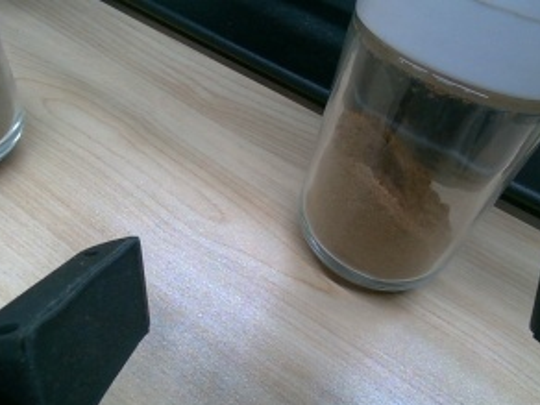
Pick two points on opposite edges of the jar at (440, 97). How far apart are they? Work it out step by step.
Actual size ≈ 5.6 cm
Endpoints: (350, 27), (522, 161)
Size in the image = sqrt((522 - 350)^2 + (161 - 27)^2) = 218 px
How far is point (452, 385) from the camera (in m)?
0.13
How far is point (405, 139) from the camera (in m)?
0.10
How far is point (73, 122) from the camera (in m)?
0.17
